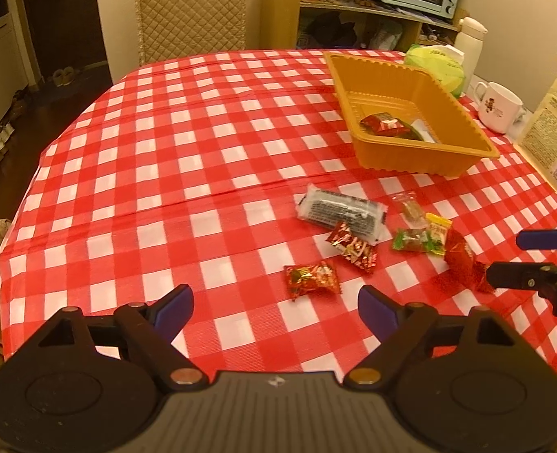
Q1. Pixel (261, 311) is how far from the camera?
[A] 3.6 inches
[B] 5.9 inches
[C] 16.3 inches
[D] 9.8 inches
A1. D

Q2. Report the depth value at pixel (448, 66).
[A] 18.8 inches
[B] 64.8 inches
[C] 34.9 inches
A2. A

Q3. i need the depth for pixel (90, 50)
[A] 44.2 inches
[B] 23.6 inches
[C] 82.6 inches
[D] 12.6 inches
A3. C

Q4. which one is more distant pixel (477, 253) or pixel (470, 45)
[A] pixel (470, 45)
[B] pixel (477, 253)
A4. A

Q5. Is pixel (409, 78) more than 30 inches from where the picture was taken?
[A] No
[B] Yes
A5. A

Q6. camera to pixel (348, 5) distance pls
[A] 36.0 inches
[B] 57.5 inches
A6. A

